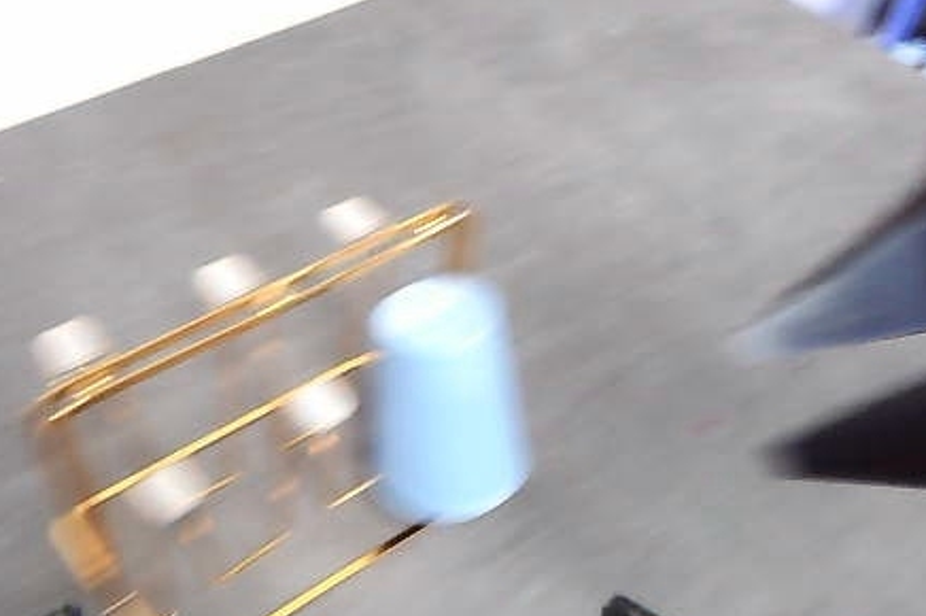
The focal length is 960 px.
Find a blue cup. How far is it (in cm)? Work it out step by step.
Position in the image: (451, 449)
Edge pixels: (442, 274), (454, 521)
Span in the image = sqrt((454 - 442)^2 + (521 - 274)^2) = 247 px
Physical span ≈ 13.1 cm
Distance from the camera = focal length * physical span / span in the image = 960 * 13.1 / 247 = 50.9 cm
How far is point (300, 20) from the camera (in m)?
0.888
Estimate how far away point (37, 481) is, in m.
0.581
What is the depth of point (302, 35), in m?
0.874
